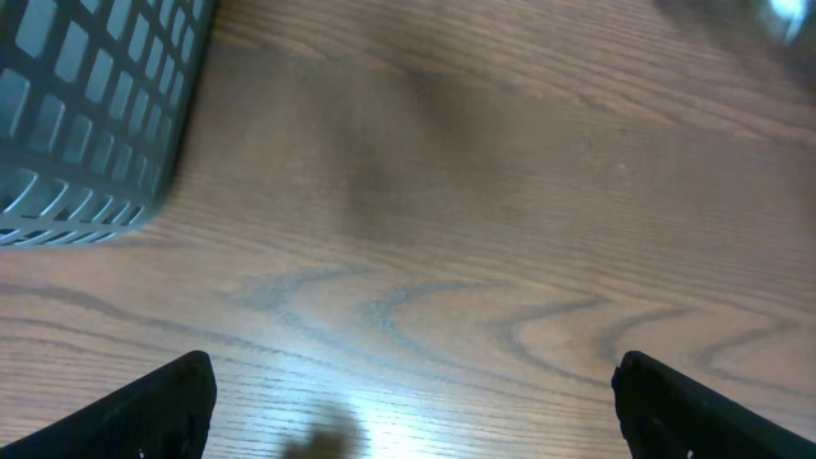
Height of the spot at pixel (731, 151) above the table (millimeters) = 0
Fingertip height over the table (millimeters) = 260
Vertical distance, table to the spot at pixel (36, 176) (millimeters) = 161
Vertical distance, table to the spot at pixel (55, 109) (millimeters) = 163
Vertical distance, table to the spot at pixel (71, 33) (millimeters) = 168
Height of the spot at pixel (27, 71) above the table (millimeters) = 184
